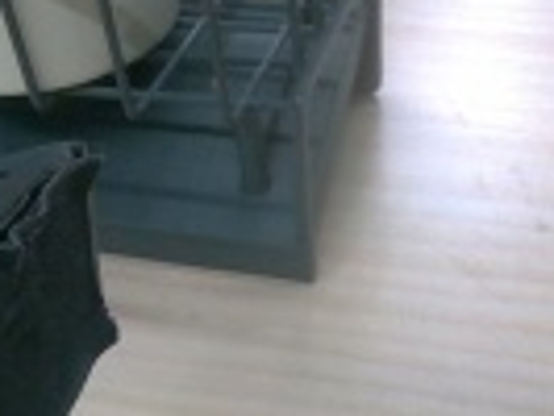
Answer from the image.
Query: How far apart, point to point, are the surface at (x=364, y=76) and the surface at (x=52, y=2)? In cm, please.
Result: 11.7
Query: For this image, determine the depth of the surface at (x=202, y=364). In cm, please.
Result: 24.3
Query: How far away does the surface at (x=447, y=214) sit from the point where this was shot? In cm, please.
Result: 27.4
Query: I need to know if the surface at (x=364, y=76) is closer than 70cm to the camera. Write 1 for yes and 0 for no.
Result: 1
